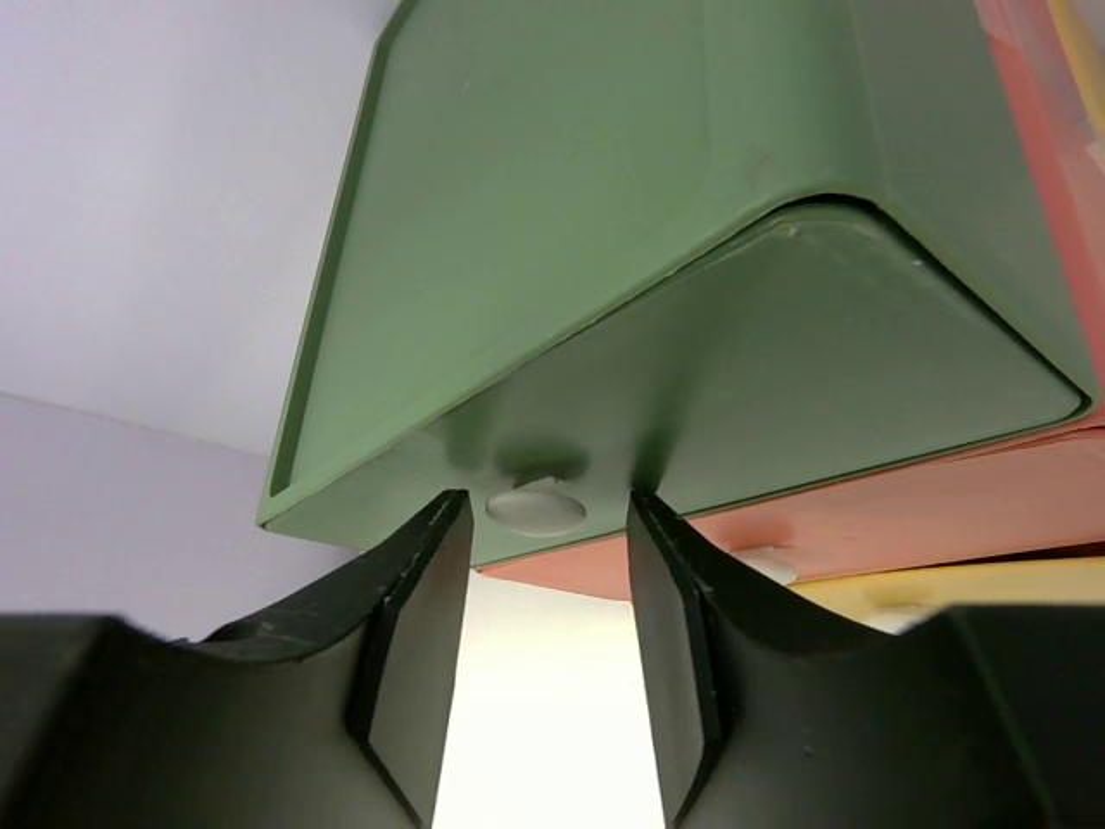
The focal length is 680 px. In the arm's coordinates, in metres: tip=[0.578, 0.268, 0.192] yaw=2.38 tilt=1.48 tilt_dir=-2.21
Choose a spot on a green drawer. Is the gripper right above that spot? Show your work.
Green drawer: at (777, 310)
Where the gripper would land: (546, 506)
Gap right in the image: about 0.078 m
Gap up in the image: about -0.011 m, ignoring height (the point only appears above the landing spot because of the viewpoint)
Image right, in the arm's axes = (cos(yaw), sin(yaw)) = (cos(2.38), sin(2.38)) = (-0.724, 0.690)
Image up, in the arm's axes = (-sin(yaw), cos(yaw)) = (-0.690, -0.724)
Move = gap right * image right + gap up * image up = 0.078 * (-0.724, 0.690) + (-0.011) * (-0.690, -0.724) = (-0.049, 0.062) m
Goal = tip + move = (0.578, 0.268) + (-0.049, 0.062) = (0.529, 0.330) m
Distance to move = sqrt((-0.049)^2 + 0.062^2) = 0.079 m
Lined up (within 0.02 m)? 0.079 >= 0.02, so no
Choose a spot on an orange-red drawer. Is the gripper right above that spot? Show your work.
Orange-red drawer: at (864, 518)
Where the gripper would land: (546, 506)
Gap right in the image: about 0.042 m
Gap up in the image: about -0.003 m
Image right, in the arm's axes = (cos(yaw), sin(yaw)) = (cos(2.38), sin(2.38)) = (-0.724, 0.690)
Image up, in the arm's axes = (-sin(yaw), cos(yaw)) = (-0.690, -0.724)
Move = gap right * image right + gap up * image up = 0.042 * (-0.724, 0.690) + (-0.003) * (-0.690, -0.724) = (-0.028, 0.031) m
Goal = tip + move = (0.578, 0.268) + (-0.028, 0.031) = (0.550, 0.299) m
Distance to move = sqrt((-0.028)^2 + 0.031^2) = 0.042 m
Lined up (within 0.02 m)? 0.042 >= 0.02, so no
